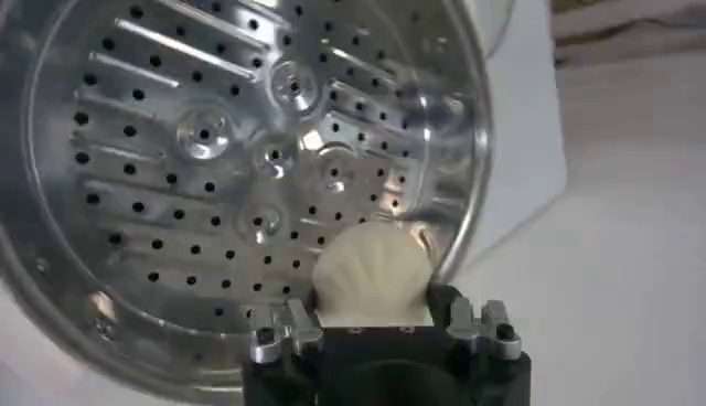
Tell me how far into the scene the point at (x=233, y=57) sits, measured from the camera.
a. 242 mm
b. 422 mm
a
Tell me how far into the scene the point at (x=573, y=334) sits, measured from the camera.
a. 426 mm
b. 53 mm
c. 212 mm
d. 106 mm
a
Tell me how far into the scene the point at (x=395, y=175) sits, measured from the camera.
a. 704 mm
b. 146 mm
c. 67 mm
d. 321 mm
d
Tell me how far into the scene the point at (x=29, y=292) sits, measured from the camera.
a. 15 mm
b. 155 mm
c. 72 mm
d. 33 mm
b
